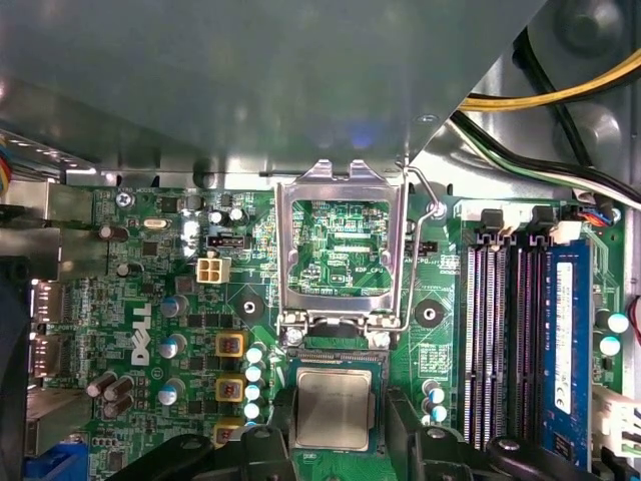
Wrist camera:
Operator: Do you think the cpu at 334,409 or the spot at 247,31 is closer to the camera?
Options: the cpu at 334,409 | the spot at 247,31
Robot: the spot at 247,31
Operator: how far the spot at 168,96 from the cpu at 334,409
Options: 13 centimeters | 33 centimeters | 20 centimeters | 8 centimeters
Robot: 13 centimeters
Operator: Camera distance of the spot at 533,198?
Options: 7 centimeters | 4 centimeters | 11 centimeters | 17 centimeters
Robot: 17 centimeters
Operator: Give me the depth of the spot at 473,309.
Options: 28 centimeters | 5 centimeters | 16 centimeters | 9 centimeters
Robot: 16 centimeters
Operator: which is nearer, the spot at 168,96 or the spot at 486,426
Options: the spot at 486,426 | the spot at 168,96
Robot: the spot at 168,96
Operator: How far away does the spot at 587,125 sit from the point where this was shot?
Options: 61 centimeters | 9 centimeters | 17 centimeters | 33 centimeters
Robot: 17 centimeters
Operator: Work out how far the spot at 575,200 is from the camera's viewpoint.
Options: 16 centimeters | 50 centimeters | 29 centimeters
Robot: 16 centimeters
